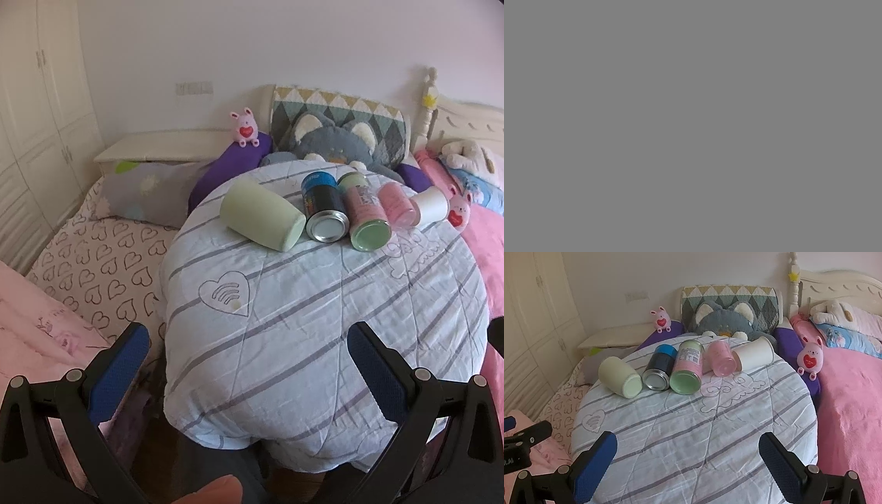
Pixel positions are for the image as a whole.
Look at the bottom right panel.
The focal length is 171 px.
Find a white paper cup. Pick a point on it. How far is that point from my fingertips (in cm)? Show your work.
Where the fingertips would meet: at (688, 432), depth: about 12.9 cm
White paper cup: at (754, 353), depth: about 36.9 cm
Ahead = object depth - fingertip depth = 36.9 - 12.9 = 24.0 cm
Right of the fingertips: about 15.7 cm
Down from the fingertips: about -11.0 cm
Distance = sqrt(ahead^2 + right^2 + down^2) = sqrt(24.0^2 + 15.7^2 + (-11.0)^2) = 30.7 cm
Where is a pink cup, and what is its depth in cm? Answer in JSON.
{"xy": [720, 359], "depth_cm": 36.6}
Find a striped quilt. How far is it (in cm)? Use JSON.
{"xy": [696, 431], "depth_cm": 29.0}
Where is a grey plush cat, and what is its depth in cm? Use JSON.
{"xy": [723, 320], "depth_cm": 93.0}
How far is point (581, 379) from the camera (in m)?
1.214
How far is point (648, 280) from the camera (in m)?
1.234
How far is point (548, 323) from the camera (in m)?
1.323
